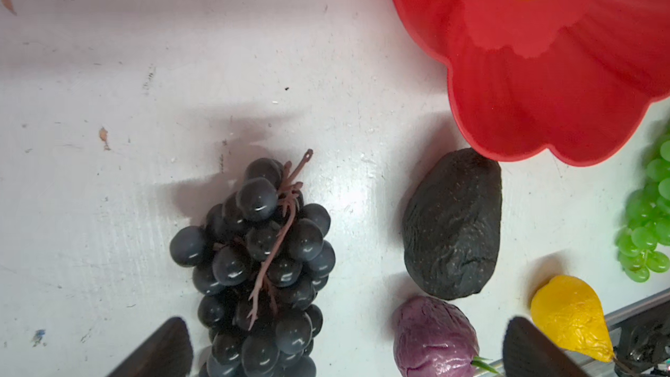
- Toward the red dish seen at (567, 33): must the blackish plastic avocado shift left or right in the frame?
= right
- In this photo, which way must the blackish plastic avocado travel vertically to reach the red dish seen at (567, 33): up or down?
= up
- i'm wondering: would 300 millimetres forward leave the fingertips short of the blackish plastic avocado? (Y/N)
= N
